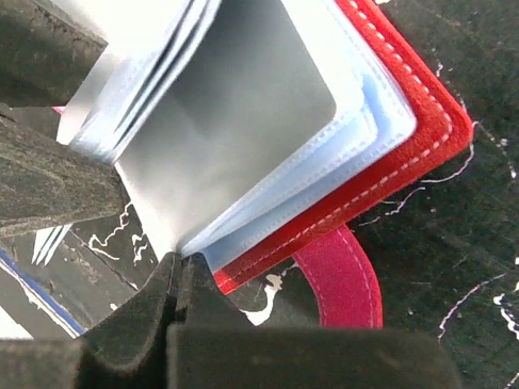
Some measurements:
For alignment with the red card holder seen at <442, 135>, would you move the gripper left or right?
right

